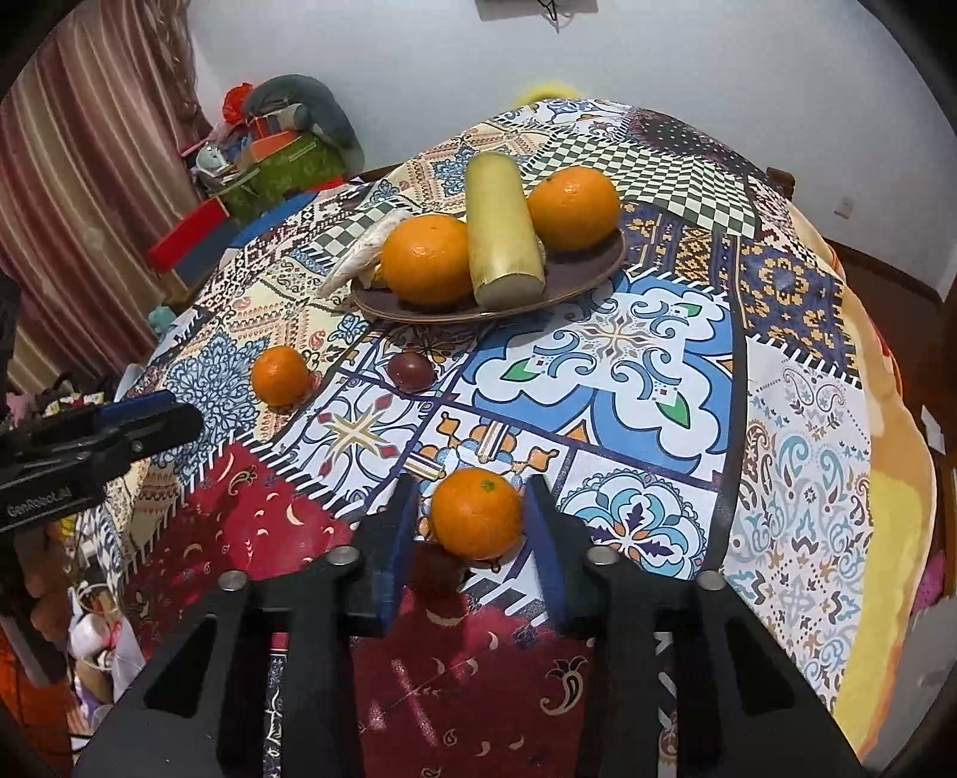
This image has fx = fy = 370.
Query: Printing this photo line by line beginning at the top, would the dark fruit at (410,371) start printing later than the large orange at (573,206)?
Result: yes
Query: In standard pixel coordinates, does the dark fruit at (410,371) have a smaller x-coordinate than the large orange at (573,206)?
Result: yes
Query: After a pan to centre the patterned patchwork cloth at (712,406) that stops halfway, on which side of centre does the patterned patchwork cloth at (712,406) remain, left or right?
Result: right
